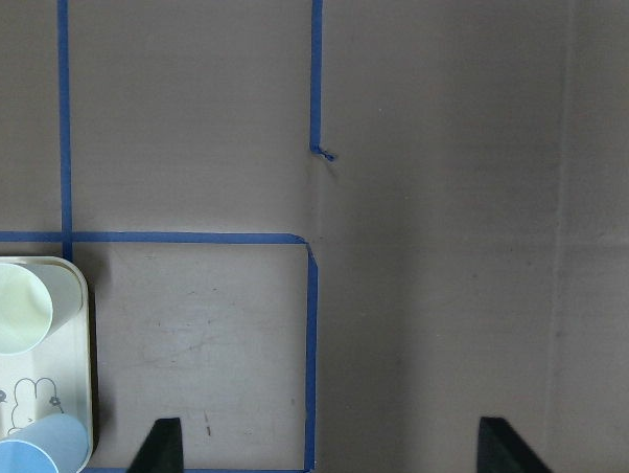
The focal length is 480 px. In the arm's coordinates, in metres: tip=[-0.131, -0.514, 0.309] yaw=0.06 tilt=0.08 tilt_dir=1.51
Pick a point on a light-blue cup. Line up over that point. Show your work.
Light-blue cup: pixel (30, 466)
Going straight down, the gripper lands at: (309, 301)
Gap right in the image ~ -0.272 m
Gap up in the image ~ -0.151 m
Image right, in the arm's axes = (cos(yaw), sin(yaw)) = (cos(0.06), sin(0.06)) = (0.998, 0.060)
Image up, in the arm's axes = (-sin(yaw), cos(yaw)) = (-0.060, 0.998)
Move = gap right * image right + gap up * image up = -0.272 * (0.998, 0.060) + (-0.151) * (-0.060, 0.998) = (-0.262, -0.167) m
New position = tip + move = (-0.131, -0.514) + (-0.262, -0.167) = (-0.393, -0.681) m
Distance to move = sqrt((-0.262)**2 + (-0.167)**2) = 0.311 m
Lined up before the move (within 0.02 m)? 0.311 >= 0.02, so no
